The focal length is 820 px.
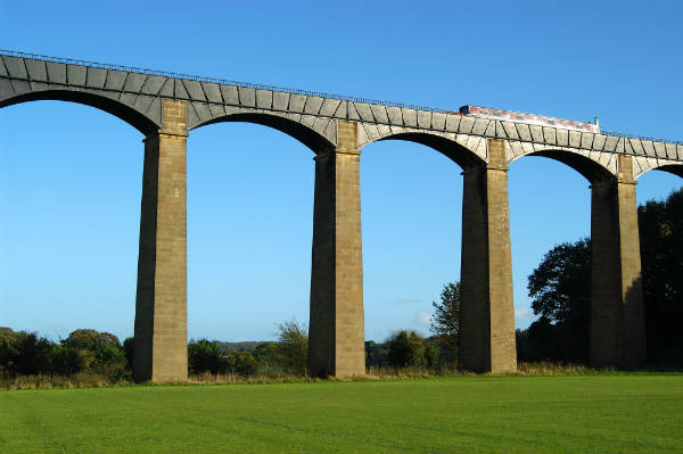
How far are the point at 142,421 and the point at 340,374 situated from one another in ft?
86.2

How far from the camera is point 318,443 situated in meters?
12.5

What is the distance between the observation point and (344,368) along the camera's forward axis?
42.5 m

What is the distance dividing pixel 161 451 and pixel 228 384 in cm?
2603

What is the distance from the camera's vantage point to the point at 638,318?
2165 inches

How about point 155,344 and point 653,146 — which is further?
point 653,146

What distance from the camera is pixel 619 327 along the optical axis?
54.5m

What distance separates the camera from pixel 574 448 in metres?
11.6

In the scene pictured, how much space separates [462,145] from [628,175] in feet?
46.7

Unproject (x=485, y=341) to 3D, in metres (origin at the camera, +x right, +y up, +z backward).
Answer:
(8.46, -6.75, -48.41)

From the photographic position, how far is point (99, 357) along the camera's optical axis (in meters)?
72.1

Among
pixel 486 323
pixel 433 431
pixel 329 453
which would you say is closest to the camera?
pixel 329 453

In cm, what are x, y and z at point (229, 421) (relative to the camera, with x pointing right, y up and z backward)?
(-220, -383, -1620)

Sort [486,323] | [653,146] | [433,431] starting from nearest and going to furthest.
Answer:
1. [433,431]
2. [486,323]
3. [653,146]

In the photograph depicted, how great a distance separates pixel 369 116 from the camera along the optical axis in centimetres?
4638

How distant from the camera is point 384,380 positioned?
135 feet

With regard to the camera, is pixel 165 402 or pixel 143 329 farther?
pixel 143 329

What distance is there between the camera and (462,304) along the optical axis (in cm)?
4997

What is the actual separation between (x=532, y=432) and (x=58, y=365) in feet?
134

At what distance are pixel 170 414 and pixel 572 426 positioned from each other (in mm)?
8666

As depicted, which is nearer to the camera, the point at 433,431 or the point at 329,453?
the point at 329,453

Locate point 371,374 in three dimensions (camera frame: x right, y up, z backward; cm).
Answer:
(158, -775, -4319)

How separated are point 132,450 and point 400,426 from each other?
497 centimetres
